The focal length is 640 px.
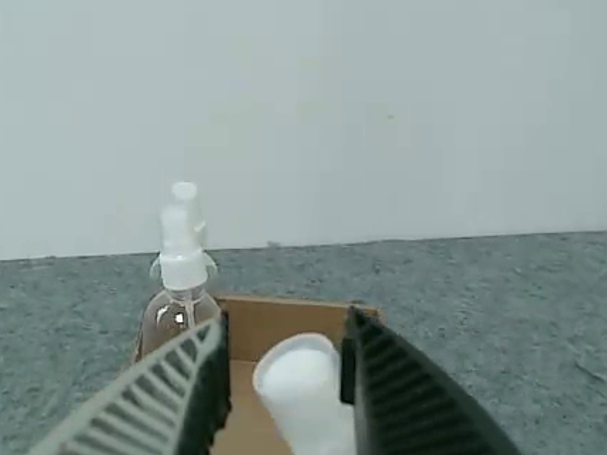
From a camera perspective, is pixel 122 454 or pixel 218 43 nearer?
pixel 122 454

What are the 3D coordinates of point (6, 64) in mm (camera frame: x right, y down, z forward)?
(-232, -128, 495)

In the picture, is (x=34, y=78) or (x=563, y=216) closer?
(x=34, y=78)

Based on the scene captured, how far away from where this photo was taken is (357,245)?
0.66 meters

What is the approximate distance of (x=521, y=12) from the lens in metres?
0.56

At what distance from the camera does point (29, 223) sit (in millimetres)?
579

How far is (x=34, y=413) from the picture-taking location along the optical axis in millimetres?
471

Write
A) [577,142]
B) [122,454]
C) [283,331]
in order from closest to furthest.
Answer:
1. [122,454]
2. [283,331]
3. [577,142]

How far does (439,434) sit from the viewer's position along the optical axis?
8.7cm

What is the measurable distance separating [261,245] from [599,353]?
1.055 feet

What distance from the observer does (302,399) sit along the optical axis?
0.415ft

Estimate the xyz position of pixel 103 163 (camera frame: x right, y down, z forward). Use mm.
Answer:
(-175, -57, 557)

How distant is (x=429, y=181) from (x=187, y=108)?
24.9 centimetres

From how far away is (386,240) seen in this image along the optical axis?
0.67m

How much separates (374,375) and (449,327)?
0.47 m

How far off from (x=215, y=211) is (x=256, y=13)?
0.625 ft

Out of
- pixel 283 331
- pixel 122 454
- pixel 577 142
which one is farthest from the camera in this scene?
pixel 577 142

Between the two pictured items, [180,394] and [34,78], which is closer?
[180,394]

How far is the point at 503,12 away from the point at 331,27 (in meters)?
0.15

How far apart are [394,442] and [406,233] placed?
58.6cm

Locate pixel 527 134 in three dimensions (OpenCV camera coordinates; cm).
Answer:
(21.7, -9.0, 62.4)

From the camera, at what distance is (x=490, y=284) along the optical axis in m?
0.61

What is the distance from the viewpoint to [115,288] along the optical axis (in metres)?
0.59
